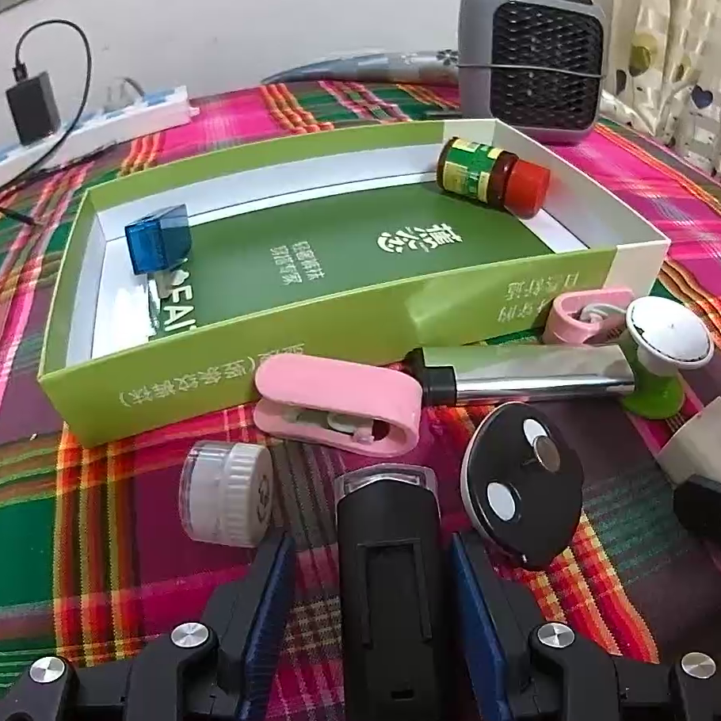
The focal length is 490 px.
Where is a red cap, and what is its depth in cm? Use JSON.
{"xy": [529, 180], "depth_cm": 21.6}
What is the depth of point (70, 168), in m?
0.32
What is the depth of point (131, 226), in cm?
16.4
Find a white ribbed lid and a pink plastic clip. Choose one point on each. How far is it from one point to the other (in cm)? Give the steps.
White ribbed lid: at (226, 480), depth: about 11.1 cm
Pink plastic clip: at (362, 409), depth: about 13.0 cm
Difference across the image: about 3.6 cm
Depth difference = 13.0 - 11.1 = 1.9 cm
Total distance = sqrt(difference across the image^2 + depth difference^2) = sqrt(3.6^2 + 1.9^2) = 4.1 cm
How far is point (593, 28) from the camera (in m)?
0.24
